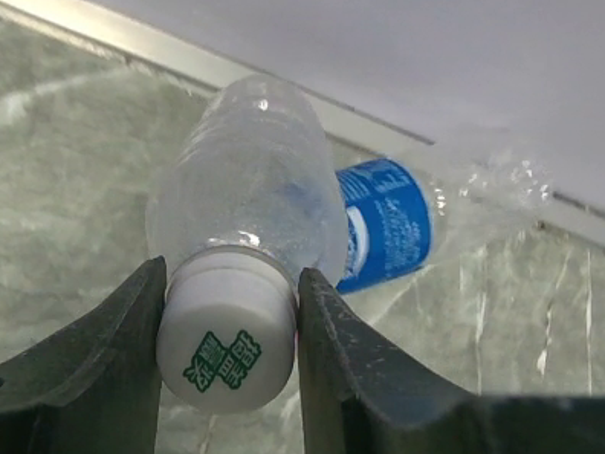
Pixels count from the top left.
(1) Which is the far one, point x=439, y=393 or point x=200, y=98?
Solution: Point x=200, y=98
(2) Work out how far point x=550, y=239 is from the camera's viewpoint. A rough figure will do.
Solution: 44 cm
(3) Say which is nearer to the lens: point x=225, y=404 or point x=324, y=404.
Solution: Point x=324, y=404
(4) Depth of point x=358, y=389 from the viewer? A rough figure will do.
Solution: 8 cm
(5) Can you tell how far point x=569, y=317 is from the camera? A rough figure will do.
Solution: 44 cm
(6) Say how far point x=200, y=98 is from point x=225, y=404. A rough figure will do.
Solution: 24 cm
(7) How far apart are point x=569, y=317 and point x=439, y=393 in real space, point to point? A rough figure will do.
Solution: 40 cm
